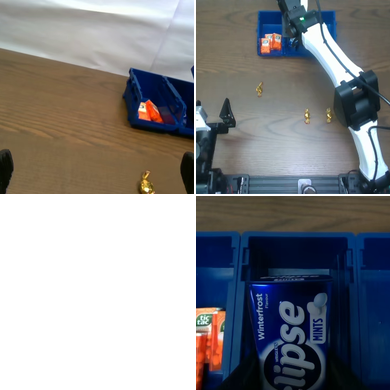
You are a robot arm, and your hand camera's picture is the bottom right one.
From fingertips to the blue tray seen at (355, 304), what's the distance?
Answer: Around 6.6 cm.
